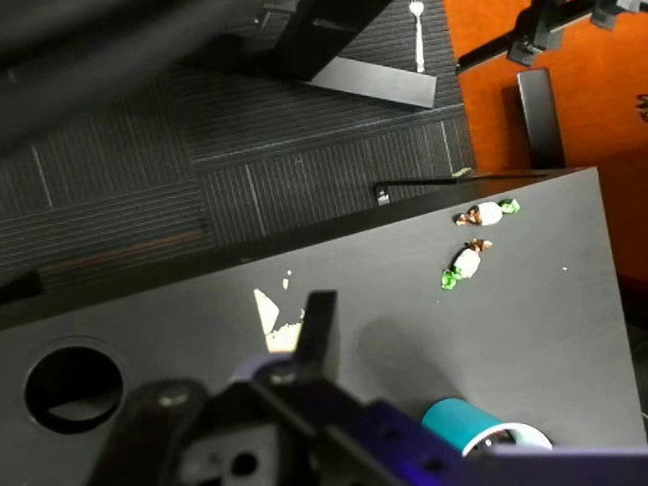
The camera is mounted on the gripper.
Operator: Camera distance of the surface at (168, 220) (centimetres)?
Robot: 126
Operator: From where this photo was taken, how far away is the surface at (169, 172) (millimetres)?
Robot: 1251
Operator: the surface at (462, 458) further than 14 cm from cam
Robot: No
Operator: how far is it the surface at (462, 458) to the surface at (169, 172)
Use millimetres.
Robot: 1222
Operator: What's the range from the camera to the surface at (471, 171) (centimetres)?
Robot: 139
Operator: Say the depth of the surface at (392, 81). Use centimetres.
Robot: 127
